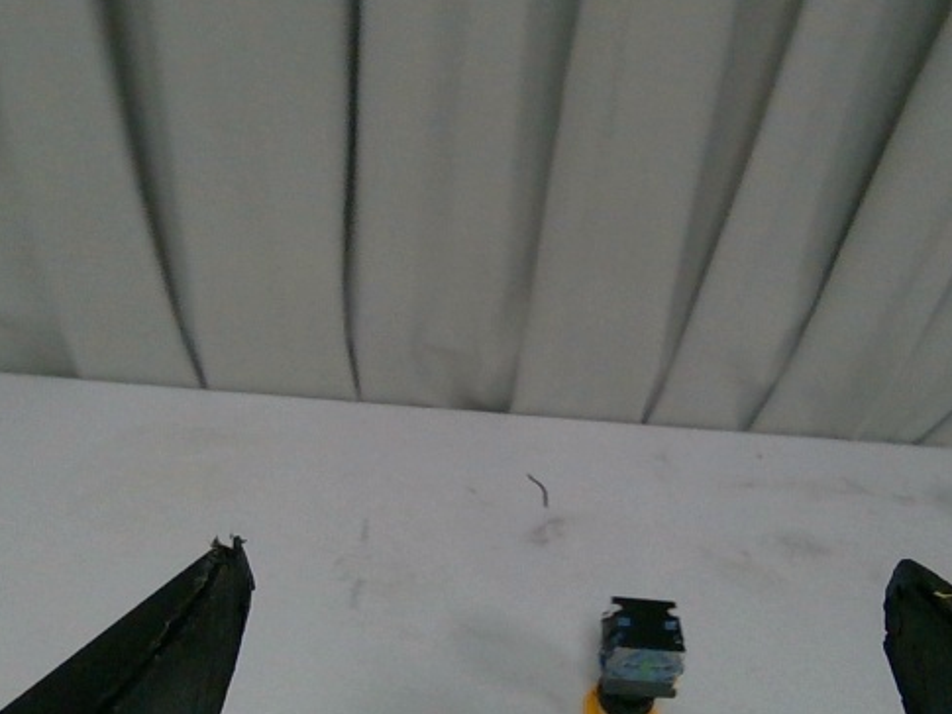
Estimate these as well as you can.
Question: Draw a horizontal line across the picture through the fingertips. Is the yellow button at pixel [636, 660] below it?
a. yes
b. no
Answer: a. yes

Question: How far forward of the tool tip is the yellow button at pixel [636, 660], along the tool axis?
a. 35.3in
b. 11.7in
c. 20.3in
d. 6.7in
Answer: d. 6.7in

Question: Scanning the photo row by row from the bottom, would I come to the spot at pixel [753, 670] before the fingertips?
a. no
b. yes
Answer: b. yes

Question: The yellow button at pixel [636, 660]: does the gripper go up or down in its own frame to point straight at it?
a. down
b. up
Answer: a. down

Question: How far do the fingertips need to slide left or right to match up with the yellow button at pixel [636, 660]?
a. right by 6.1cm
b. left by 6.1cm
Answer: a. right by 6.1cm

